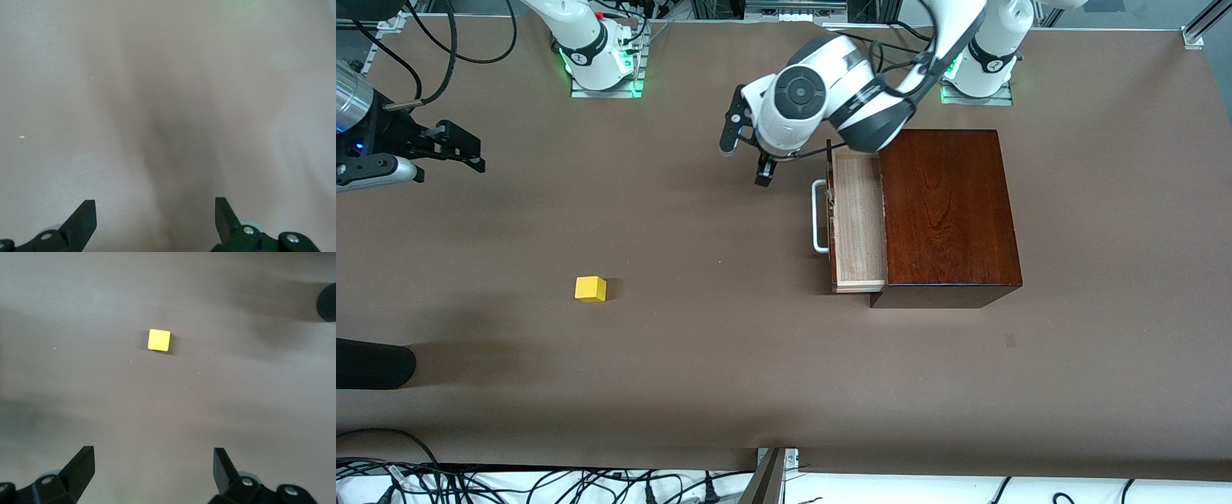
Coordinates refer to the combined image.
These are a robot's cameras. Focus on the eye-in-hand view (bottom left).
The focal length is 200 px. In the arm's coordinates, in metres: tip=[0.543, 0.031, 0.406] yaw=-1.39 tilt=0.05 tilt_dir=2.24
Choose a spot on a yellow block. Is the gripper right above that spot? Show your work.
Yellow block: at (159, 340)
Where the gripper would land: (170, 379)
Offset right in the image ≈ -0.025 m
Offset up in the image ≈ 0.106 m
Image right, in the arm's axes = (cos(yaw), sin(yaw)) = (cos(-1.39), sin(-1.39)) = (0.180, -0.984)
Image up, in the arm's axes = (-sin(yaw), cos(yaw)) = (0.984, 0.180)
Move = offset right * image right + offset up * image up = -0.025 * (0.180, -0.984) + 0.106 * (0.984, 0.180) = (0.100, 0.044) m
Goal = tip + move = (0.543, 0.031) + (0.100, 0.044) = (0.643, 0.075) m
Length of the move = sqrt(0.100^2 + 0.044^2) = 0.109 m
Lined up (within 0.02 m)? 0.109 >= 0.02, so no
